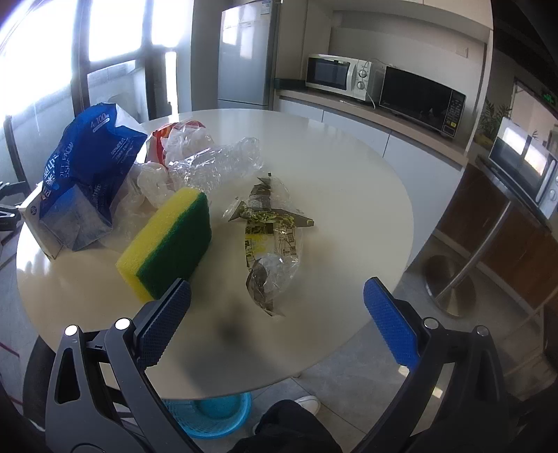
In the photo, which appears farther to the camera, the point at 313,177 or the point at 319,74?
the point at 319,74

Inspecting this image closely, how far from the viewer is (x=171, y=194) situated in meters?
0.210

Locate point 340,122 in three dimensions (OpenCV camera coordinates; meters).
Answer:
(0.323, -0.516, 1.005)

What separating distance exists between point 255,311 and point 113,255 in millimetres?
157

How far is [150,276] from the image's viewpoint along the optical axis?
0.109 meters

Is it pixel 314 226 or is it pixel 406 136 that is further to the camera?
pixel 406 136

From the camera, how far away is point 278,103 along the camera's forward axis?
1.251 metres

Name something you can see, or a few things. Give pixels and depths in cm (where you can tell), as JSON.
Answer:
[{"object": "blue trash basket", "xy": [213, 416]}, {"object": "crumpled snack wrapper", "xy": [270, 237], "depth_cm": 20.2}, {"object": "sponge", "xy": [167, 240], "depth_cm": 12.3}]

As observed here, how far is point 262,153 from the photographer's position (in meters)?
0.368

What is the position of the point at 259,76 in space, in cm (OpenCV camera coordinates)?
(-11.6, -90.6, 112.7)

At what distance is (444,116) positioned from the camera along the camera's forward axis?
0.685 metres

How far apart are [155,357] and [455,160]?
1025 millimetres

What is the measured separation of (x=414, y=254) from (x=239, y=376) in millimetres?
1160

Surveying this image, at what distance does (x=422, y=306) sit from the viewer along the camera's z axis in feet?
2.944

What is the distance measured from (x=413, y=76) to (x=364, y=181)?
0.892 m

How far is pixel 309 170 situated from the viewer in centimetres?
32.9

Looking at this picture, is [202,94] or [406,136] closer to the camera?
[406,136]

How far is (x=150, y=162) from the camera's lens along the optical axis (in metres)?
0.237
